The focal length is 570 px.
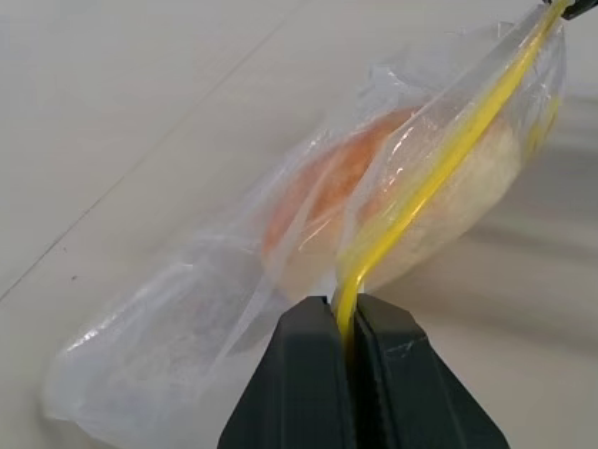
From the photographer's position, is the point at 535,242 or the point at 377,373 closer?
the point at 377,373

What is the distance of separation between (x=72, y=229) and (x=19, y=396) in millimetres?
89

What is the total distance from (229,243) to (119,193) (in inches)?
3.14

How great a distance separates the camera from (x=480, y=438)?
0.063 m

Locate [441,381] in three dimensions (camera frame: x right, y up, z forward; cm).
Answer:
(1.8, -1.9, 6.8)

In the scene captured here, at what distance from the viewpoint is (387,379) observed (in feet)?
0.222

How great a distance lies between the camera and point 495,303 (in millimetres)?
206

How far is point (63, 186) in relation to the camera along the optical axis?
272mm

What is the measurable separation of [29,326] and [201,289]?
6.5 centimetres

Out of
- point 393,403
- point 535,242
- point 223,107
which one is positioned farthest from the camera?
point 223,107

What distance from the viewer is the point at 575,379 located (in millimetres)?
179

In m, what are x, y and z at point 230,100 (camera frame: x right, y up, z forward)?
(-0.041, 0.073, 0.343)

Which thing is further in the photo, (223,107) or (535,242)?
(223,107)

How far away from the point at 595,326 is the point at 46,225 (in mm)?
225

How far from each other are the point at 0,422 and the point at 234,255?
0.093 metres

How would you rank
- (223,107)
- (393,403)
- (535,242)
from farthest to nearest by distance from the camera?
(223,107) → (535,242) → (393,403)

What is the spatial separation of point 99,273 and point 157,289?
0.108 ft

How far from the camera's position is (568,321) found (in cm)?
19.8

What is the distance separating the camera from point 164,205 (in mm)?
257

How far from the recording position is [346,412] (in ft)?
0.212

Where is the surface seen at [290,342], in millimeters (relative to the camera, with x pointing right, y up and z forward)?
(-1, -16, 75)

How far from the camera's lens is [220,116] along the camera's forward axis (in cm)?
32.5
